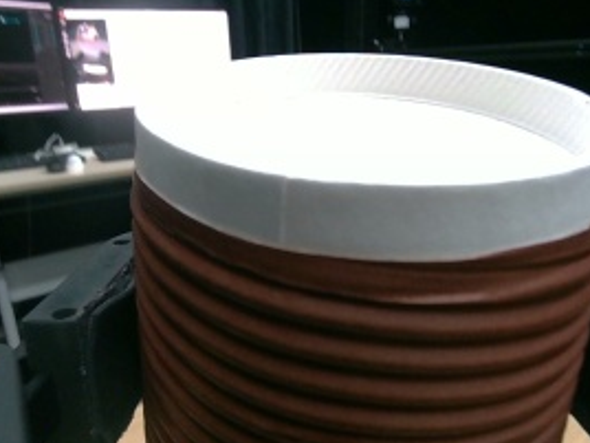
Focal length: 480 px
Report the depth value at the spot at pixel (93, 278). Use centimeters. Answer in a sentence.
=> From where the picture was taken, the spot at pixel (93, 278) is about 8 cm away.
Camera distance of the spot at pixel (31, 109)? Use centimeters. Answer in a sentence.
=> From the lens, the spot at pixel (31, 109) is about 162 cm away.
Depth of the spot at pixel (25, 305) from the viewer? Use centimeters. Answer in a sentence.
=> The spot at pixel (25, 305) is at a depth of 196 cm.
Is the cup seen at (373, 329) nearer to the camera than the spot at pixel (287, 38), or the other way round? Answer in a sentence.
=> Checking the spot at pixel (287, 38) against the cup seen at (373, 329), the one with less depth is the cup seen at (373, 329).
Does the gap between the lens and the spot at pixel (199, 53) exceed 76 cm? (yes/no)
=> Yes
